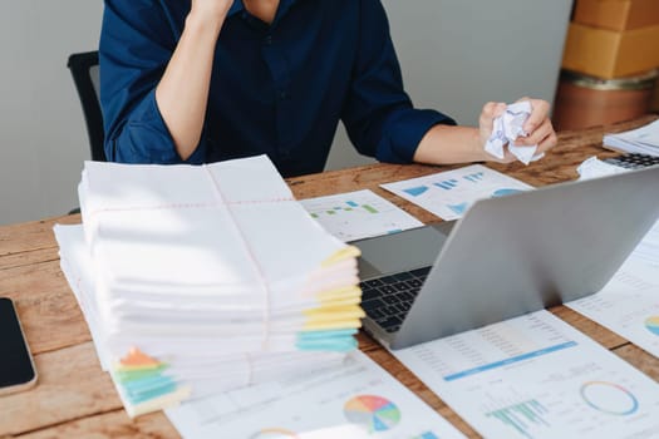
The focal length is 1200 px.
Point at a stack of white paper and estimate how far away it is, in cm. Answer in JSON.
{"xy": [206, 279], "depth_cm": 136.6}
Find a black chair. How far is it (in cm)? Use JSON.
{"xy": [89, 98], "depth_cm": 220.6}
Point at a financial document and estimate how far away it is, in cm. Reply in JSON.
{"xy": [456, 190], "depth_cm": 198.6}
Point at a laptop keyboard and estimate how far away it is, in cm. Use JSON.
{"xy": [392, 296], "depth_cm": 158.3}
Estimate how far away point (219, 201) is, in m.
1.51
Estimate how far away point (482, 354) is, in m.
1.51
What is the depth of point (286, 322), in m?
1.39
